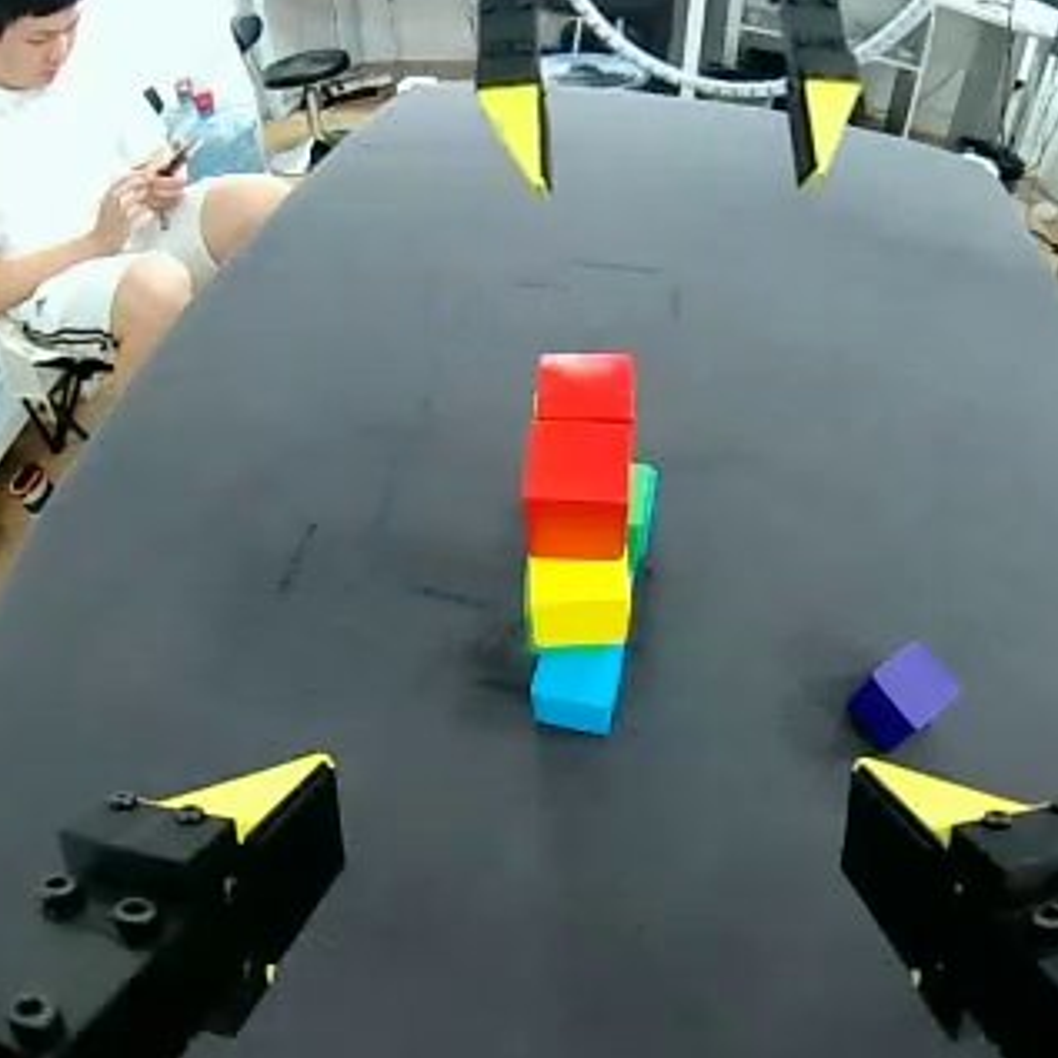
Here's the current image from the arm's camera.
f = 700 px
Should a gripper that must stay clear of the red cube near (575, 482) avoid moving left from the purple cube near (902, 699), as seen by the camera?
yes
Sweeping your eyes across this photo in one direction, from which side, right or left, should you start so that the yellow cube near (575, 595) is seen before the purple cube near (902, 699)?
left
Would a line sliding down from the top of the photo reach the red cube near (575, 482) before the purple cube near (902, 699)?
yes
